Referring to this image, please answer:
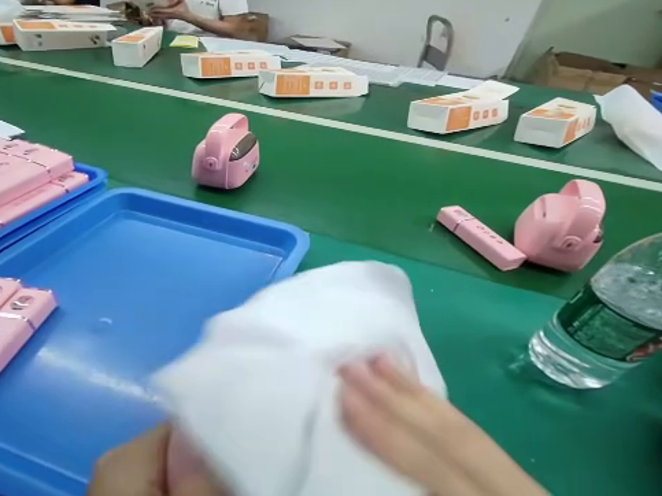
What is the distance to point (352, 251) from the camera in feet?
1.677

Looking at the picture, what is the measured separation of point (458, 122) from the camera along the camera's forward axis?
83.9 centimetres

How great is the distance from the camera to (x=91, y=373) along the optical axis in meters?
0.349

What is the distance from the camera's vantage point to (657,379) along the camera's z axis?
429 mm

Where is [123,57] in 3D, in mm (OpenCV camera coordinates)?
(-526, -633, 938)

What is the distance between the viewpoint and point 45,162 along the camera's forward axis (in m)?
0.443

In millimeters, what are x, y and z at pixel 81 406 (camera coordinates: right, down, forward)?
(-181, 148, 330)

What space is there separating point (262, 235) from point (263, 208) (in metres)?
0.116

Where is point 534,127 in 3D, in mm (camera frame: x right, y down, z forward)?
(393, -312, 831)

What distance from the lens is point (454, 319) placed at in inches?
18.18

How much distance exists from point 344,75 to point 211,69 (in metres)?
0.327

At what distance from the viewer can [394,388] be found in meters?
0.203

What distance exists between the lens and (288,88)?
2.900ft

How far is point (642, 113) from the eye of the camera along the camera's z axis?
35.82 inches
